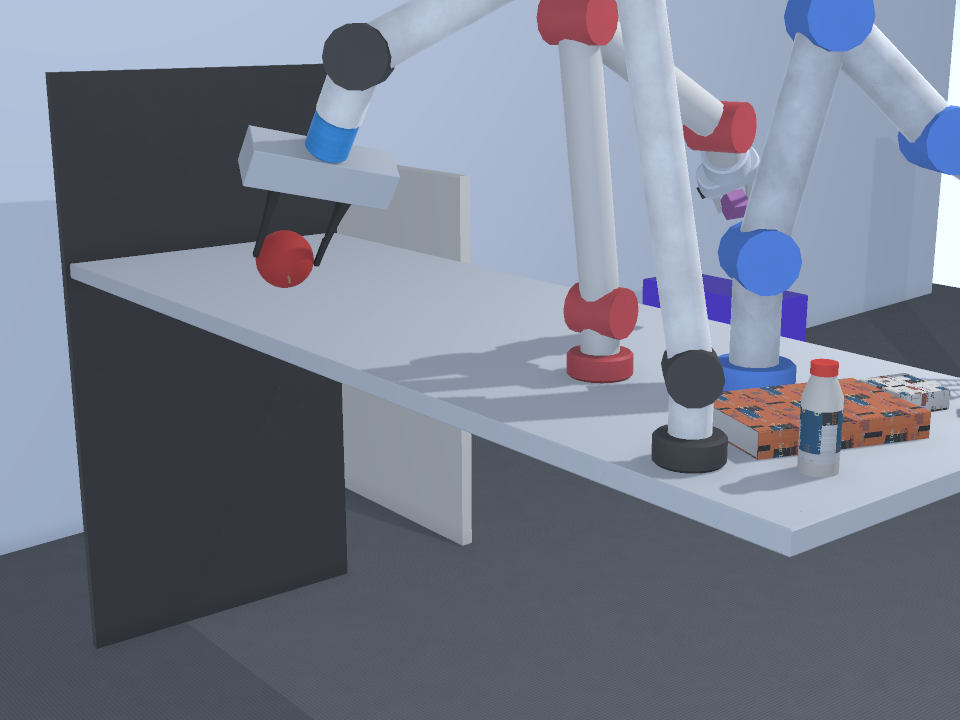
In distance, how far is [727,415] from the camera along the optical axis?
5.181ft

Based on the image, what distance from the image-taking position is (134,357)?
284.5cm

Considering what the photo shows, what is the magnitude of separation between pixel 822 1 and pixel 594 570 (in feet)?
6.379

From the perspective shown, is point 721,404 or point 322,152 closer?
point 322,152

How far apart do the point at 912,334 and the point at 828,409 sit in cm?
453.8

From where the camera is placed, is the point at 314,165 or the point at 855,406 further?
the point at 855,406

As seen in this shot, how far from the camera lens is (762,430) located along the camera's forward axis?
151.5cm

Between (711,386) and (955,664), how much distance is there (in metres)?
1.703

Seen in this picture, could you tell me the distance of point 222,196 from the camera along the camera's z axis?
2.898m

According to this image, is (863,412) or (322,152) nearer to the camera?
(322,152)

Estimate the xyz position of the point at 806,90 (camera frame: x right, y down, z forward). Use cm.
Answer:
(41.3, -34.1, 168.8)

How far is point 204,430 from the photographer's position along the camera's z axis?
298.5 centimetres

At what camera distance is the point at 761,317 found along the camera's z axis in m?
1.756

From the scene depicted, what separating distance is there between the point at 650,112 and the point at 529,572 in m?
2.078

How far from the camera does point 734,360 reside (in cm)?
178.9

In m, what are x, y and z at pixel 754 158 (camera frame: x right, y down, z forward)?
(0.406, -0.298, 1.974)

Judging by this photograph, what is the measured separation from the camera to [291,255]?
4.782ft
